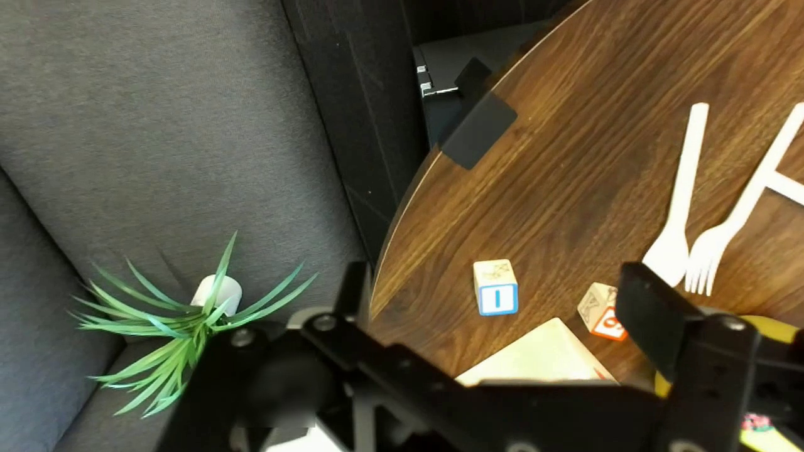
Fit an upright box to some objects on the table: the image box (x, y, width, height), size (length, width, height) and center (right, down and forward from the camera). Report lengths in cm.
- wooden letter block: [473, 259, 45, 57], [3.1, 3.0, 3.1], [7.1, 4.7, 35.9] cm

